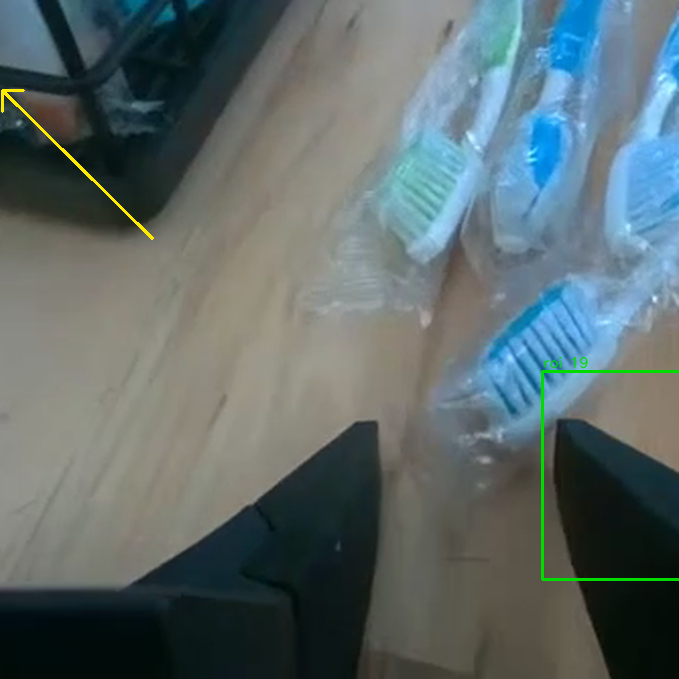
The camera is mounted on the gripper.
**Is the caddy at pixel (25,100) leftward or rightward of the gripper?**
left

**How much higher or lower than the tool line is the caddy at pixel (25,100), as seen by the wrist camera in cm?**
up by 5.2 cm

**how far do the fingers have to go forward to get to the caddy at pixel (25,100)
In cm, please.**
around 2.5 cm

